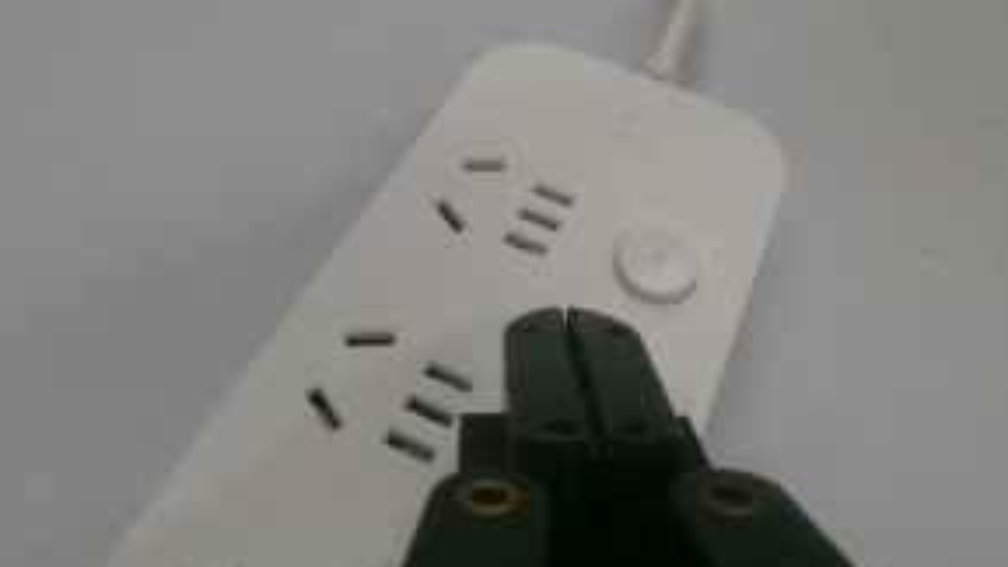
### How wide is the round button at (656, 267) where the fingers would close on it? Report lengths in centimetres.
1.4 cm

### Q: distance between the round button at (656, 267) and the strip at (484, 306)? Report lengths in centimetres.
3.0 cm

